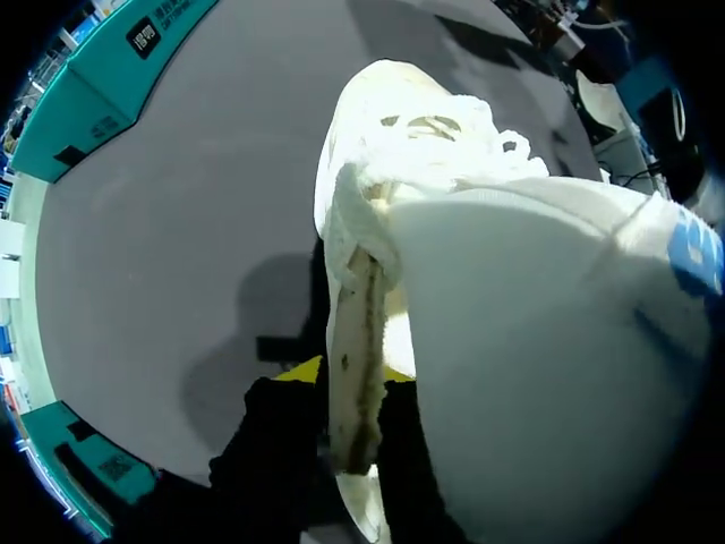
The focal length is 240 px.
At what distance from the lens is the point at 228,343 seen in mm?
144

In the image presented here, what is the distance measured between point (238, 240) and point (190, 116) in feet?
0.48

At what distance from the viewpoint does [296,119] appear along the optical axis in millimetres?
155

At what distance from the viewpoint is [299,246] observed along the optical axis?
0.494 feet

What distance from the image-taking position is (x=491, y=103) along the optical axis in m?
0.17

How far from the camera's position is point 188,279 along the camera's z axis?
0.473ft

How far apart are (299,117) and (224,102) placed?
8.1 cm

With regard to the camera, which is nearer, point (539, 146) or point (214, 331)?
point (214, 331)

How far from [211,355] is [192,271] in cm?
6.2

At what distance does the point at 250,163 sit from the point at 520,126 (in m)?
0.26

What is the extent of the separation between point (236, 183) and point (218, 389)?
0.15 metres

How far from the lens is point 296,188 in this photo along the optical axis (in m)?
0.15

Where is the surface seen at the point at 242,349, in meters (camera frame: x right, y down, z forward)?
(-0.076, 0.053, 0.145)

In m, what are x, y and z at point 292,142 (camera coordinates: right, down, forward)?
(-0.045, -0.095, 0.154)

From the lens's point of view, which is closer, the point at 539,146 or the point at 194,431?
the point at 194,431

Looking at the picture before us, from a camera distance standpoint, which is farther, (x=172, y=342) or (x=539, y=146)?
(x=539, y=146)

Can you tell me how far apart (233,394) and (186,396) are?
0.05 m

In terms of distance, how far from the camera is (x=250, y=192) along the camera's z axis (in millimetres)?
150

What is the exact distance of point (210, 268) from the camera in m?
0.15

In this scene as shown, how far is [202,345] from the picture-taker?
0.14 meters

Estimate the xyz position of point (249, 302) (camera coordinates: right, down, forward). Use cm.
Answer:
(-6.9, 2.0, 14.7)
